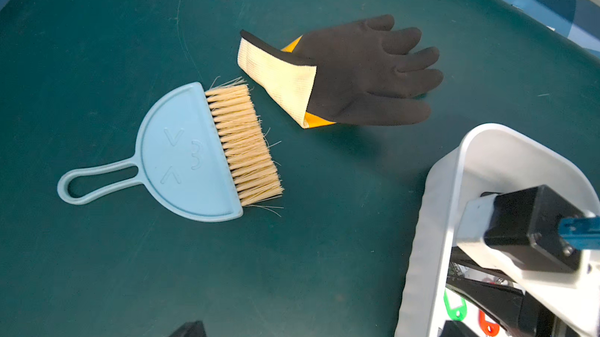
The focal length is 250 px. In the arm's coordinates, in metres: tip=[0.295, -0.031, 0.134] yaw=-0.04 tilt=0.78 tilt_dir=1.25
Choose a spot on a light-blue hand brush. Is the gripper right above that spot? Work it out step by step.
Light-blue hand brush: pixel (195, 158)
Where the gripper would land: (286, 284)
Offset right in the image ≈ -0.081 m
Offset up in the image ≈ 0.096 m
Image right, in the arm's axes = (cos(yaw), sin(yaw)) = (cos(-0.04), sin(-0.04)) = (0.999, -0.040)
Image up, in the arm's axes = (-sin(yaw), cos(yaw)) = (0.040, 0.999)
Move = offset right × image right + offset up × image up = -0.081 × (0.999, -0.040) + 0.096 × (0.040, 0.999) = (-0.077, 0.099) m
Target = tip + move = (0.295, -0.031) + (-0.077, 0.099) = (0.218, 0.068) m
Length of the move = √((-0.077)² + 0.099²) = 0.125 m
Lined up (within 0.02 m)? 0.125 ≥ 0.02, so no
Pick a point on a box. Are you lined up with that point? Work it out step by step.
Box: pixel (419, 251)
Where the gripper would land: (286, 284)
Offset right in the image ≈ 0.112 m
Offset up in the image ≈ 0.025 m
Image right, in the arm's axes = (cos(yaw), sin(yaw)) = (cos(-0.04), sin(-0.04)) = (0.999, -0.040)
Image up, in the arm's axes = (-sin(yaw), cos(yaw)) = (0.040, 0.999)
Move = offset right × image right + offset up × image up = 0.112 × (0.999, -0.040) + 0.025 × (0.040, 0.999) = (0.113, 0.020) m
Target = tip + move = (0.295, -0.031) + (0.113, 0.020) = (0.408, -0.011) m
Length of the move = √(0.113² + 0.020²) = 0.115 m
Lined up (within 0.02 m)? 0.115 ≥ 0.02, so no
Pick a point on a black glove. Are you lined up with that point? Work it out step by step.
Black glove: pixel (364, 73)
Where the gripper would land: (286, 284)
Offset right in the image ≈ 0.070 m
Offset up in the image ≈ 0.187 m
Image right, in the arm's axes = (cos(yaw), sin(yaw)) = (cos(-0.04), sin(-0.04)) = (0.999, -0.040)
Image up, in the arm's axes = (-sin(yaw), cos(yaw)) = (0.040, 0.999)
Move = offset right × image right + offset up × image up = 0.070 × (0.999, -0.040) + 0.187 × (0.040, 0.999) = (0.077, 0.184) m
Target = tip + move = (0.295, -0.031) + (0.077, 0.184) = (0.372, 0.153) m
Length of the move = √(0.077² + 0.184²) = 0.199 m
Lined up (within 0.02 m)? 0.199 ≥ 0.02, so no
